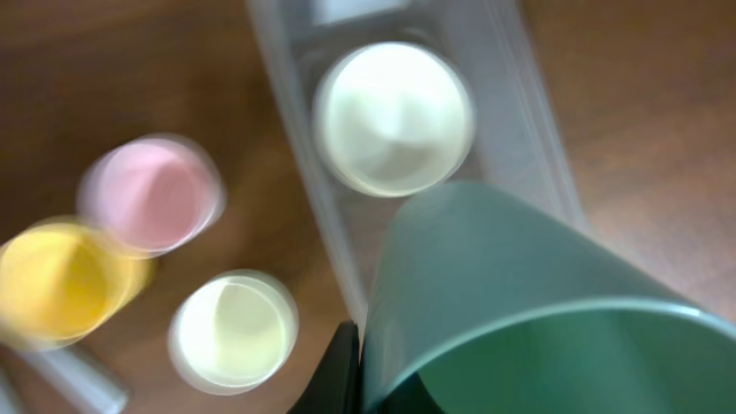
What's the actual width across the pink cup at pixel (153, 194)? (in mm) A rough figure will do. -> 78mm
In the actual world, the yellow cup at pixel (52, 282) is how far from the pink cup at pixel (153, 194)? (in mm) A rough figure will do. -> 91mm
Quick one: depth of the pink cup at pixel (153, 194)? (in mm) A rough figure will do. -> 267mm
What's the depth to the yellow cup at pixel (52, 282)? (in mm) A rough figure will do. -> 258mm
